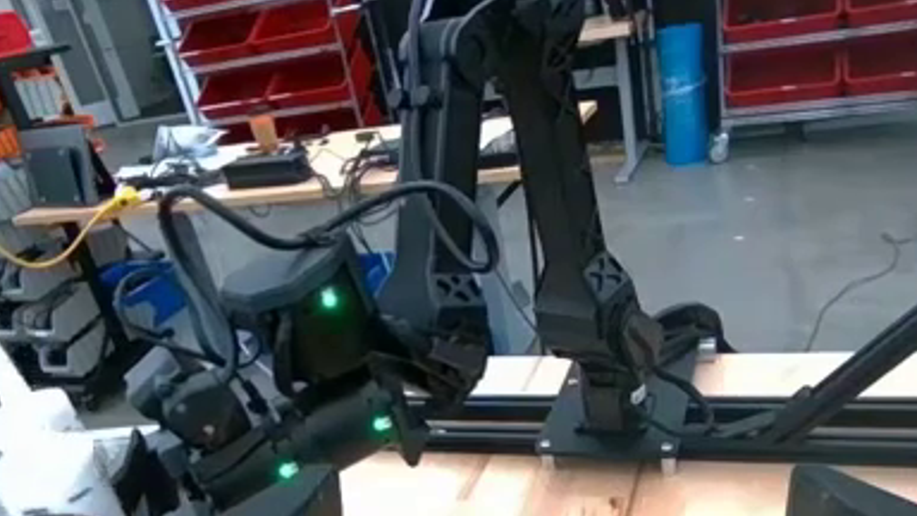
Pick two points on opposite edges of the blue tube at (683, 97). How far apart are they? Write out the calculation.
True size: about 76.1 cm
Endpoints: (680, 25), (687, 163)
Size in the image = sqrt((687 - 680)^2 + (163 - 25)^2) = 138 px
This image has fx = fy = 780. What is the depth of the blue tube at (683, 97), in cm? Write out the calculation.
Distance = focal length * true size / size in the image = 780 * 76.1 / 138 = 430.1 cm
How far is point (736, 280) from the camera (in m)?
3.069
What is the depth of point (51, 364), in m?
3.047
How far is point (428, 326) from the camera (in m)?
0.463
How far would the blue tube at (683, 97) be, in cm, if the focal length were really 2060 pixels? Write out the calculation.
Distance = focal length * true size / size in the image = 2060 * 76.1 / 138 = 1136.0 cm
